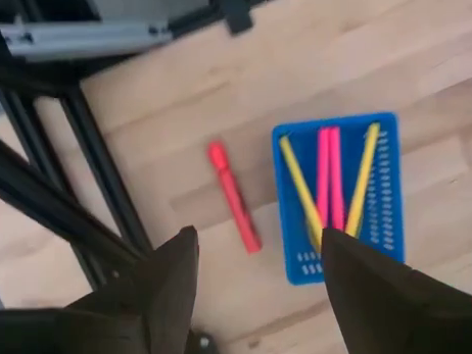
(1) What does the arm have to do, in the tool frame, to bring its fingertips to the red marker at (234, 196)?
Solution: It's 7 millimetres left, 75 millimetres down and 221 millimetres forward.
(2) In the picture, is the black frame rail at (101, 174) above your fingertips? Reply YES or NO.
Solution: YES.
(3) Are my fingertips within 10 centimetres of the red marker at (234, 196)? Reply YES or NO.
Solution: NO
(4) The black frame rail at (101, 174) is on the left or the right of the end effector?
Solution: The black frame rail at (101, 174)? left.
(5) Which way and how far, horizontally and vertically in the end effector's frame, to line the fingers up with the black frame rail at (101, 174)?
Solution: Move 143 millimetres left and 52 millimetres down.
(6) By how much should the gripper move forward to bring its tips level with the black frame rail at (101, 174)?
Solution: Around 223 millimetres forward.
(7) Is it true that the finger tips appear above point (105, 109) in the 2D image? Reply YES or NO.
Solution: NO.
